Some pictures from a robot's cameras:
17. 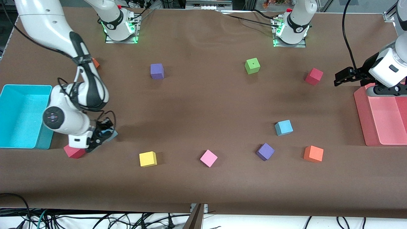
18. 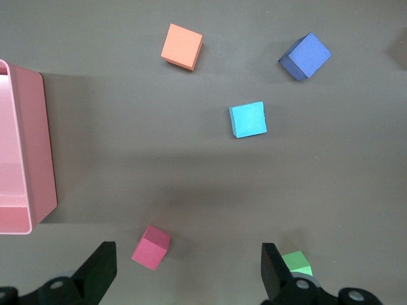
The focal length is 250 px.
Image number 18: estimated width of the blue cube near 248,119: 6 cm
